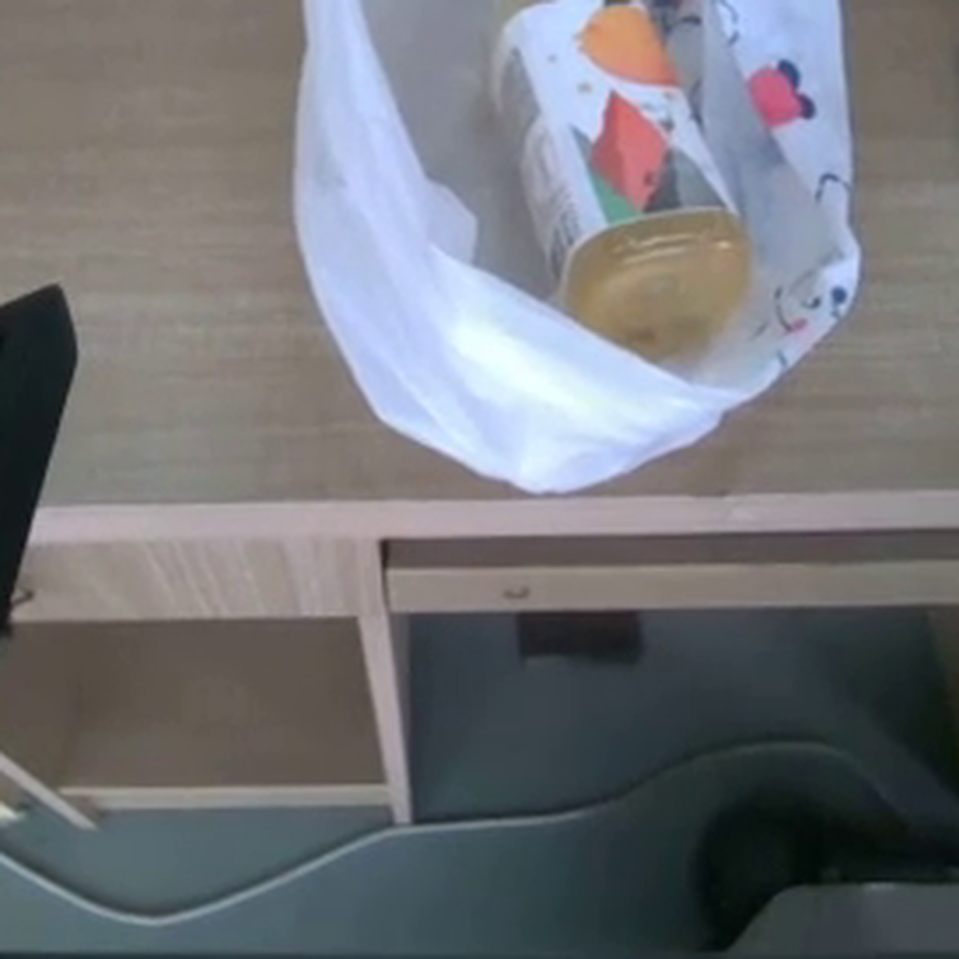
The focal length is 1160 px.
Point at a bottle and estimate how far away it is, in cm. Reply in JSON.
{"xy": [638, 225], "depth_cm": 37.5}
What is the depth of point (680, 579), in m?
0.494
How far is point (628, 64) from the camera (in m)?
0.413
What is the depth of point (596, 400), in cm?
32.5
